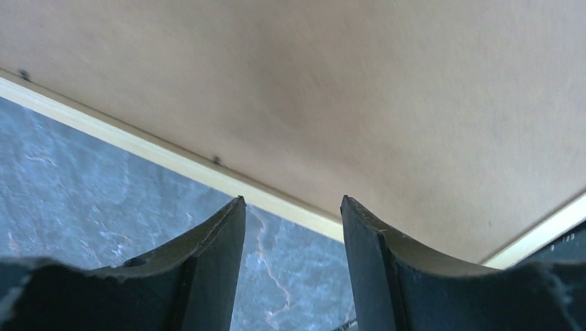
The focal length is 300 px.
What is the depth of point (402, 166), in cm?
17.8
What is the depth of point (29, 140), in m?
0.22
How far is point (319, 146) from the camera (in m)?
0.19
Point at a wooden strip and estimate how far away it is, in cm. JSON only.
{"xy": [21, 91], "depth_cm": 19.3}
